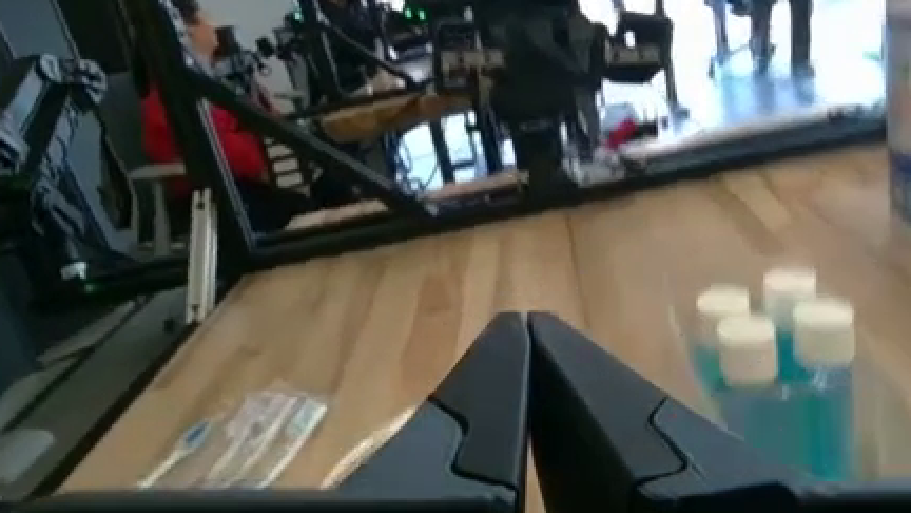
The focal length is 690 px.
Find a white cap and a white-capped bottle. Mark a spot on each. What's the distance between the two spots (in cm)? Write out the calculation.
White cap: at (749, 355), depth ≈ 28.2 cm
White-capped bottle: at (791, 281), depth ≈ 30.6 cm
Difference in the image plane ≈ 4.0 cm
Depth difference = 30.6 − 28.2 = 2.4 cm
Distance = √(difference in the image plane² + depth difference²) = √(4.0² + 2.4²) = 4.7 cm
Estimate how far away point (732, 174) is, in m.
0.713
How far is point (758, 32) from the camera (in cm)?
406.3
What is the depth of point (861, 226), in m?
0.538
